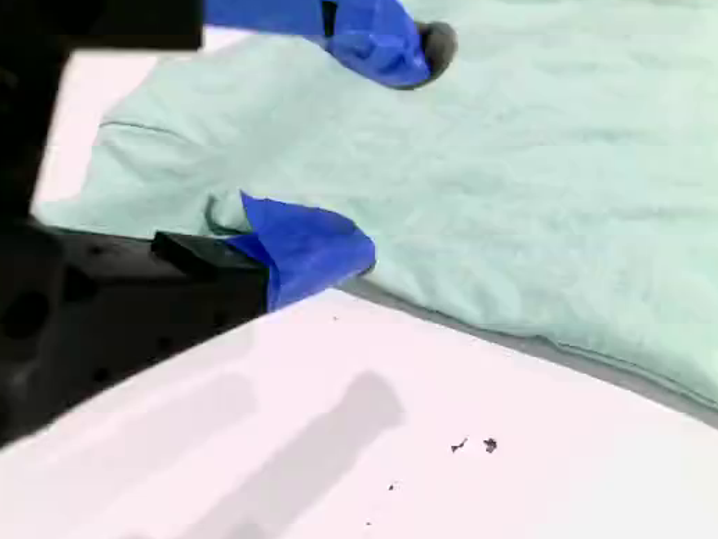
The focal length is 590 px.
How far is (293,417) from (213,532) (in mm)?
28

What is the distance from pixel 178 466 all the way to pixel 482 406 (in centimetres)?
6.7

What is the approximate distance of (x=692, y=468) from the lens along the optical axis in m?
0.118

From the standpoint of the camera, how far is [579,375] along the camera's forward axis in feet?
0.449

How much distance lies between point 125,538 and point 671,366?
0.395ft

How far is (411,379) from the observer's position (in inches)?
5.59

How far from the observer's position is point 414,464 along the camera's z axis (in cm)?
12.7

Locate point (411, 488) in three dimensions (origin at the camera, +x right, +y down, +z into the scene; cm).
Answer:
(1.1, 5.0, 12.4)

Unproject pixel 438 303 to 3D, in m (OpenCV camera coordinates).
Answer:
(0.021, 0.010, 0.154)

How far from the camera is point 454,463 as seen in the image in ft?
0.414

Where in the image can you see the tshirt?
(613, 153)

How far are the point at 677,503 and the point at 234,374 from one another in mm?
102

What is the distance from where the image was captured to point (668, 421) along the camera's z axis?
126 millimetres

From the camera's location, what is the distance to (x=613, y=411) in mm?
129

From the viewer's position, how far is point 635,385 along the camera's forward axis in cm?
13.3
